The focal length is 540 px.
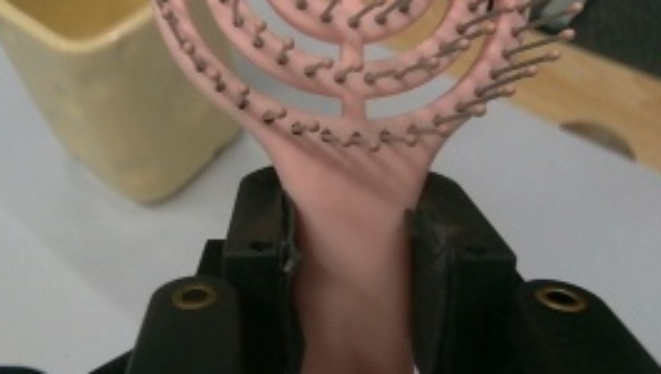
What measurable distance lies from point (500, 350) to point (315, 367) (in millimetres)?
26

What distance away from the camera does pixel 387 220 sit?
0.078 m

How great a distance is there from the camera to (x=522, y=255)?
275 mm

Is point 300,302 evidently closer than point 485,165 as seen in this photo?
Yes

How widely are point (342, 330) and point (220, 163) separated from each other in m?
0.234

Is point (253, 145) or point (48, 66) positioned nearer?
point (48, 66)

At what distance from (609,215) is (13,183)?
321 mm

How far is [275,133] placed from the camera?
0.075 meters

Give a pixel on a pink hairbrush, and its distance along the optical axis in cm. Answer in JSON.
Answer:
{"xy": [350, 36], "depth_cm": 7.6}

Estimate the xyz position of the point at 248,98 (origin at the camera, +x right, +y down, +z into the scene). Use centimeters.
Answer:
(-1.1, -1.2, 7.4)

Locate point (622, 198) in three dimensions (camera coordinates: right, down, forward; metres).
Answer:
(0.153, 0.006, 0.297)

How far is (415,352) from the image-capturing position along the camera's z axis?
82 mm

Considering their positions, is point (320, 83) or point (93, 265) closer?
point (320, 83)

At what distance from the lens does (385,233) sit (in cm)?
7.9

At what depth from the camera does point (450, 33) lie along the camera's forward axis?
0.077 meters

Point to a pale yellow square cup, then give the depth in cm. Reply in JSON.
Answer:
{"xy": [96, 46], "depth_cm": 19.4}

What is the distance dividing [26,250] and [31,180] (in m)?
0.046

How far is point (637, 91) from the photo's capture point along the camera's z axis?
37.3 centimetres

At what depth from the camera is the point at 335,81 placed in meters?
0.074
